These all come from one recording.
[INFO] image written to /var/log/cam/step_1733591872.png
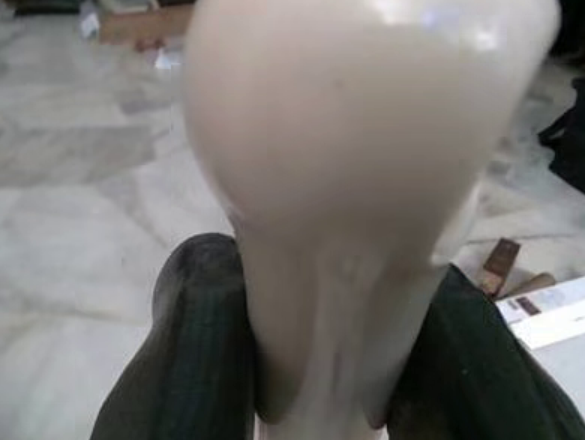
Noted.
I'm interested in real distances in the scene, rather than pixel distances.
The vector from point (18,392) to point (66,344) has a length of 114 millimetres.
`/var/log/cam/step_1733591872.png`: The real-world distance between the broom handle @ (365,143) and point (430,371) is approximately 26 millimetres.
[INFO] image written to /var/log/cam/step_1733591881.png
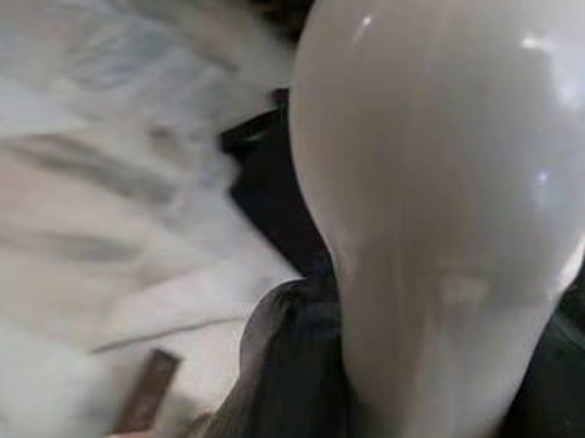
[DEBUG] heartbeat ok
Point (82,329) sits 911 millimetres from the camera.
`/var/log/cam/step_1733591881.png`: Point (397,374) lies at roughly 66 millimetres from the camera.
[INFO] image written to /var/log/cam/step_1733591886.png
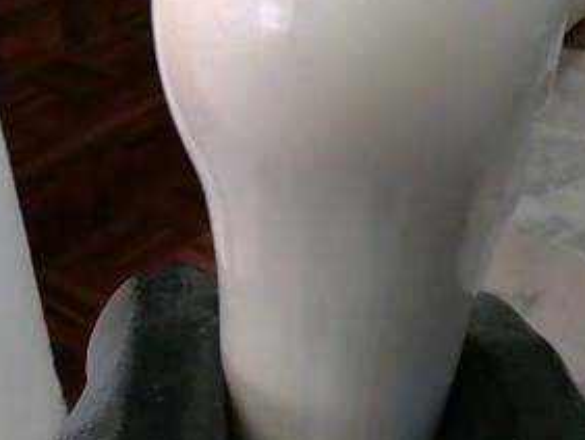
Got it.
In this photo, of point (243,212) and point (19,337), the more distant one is point (19,337).
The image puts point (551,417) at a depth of 67 millimetres.
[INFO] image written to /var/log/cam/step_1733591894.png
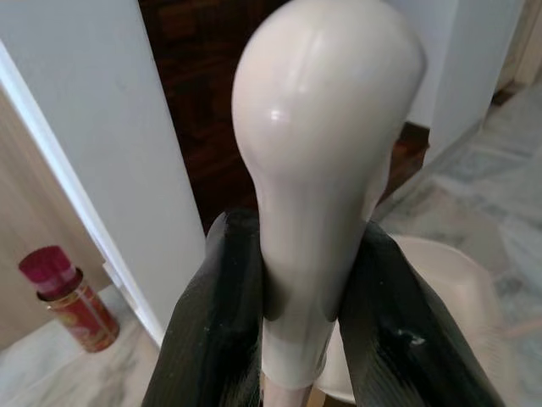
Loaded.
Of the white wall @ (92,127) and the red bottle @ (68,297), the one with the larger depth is the red bottle.
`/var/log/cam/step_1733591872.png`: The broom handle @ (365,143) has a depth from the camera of 63 millimetres.
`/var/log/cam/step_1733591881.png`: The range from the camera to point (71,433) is 818 millimetres.
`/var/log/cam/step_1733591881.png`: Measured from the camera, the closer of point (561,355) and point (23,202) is point (561,355).
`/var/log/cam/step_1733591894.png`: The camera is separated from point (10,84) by 367 millimetres.
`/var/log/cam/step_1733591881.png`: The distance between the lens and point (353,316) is 67 millimetres.
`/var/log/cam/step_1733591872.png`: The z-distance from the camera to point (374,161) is 64 millimetres.
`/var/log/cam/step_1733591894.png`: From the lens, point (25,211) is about 855 millimetres away.
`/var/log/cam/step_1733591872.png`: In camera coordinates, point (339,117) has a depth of 63 millimetres.
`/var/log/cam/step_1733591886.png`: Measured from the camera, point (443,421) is 76 millimetres away.
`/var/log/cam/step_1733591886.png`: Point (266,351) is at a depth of 68 millimetres.
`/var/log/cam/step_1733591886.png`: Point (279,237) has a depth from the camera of 61 millimetres.
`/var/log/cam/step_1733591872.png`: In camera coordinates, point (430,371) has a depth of 67 millimetres.
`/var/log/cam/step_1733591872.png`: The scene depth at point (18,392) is 951 millimetres.
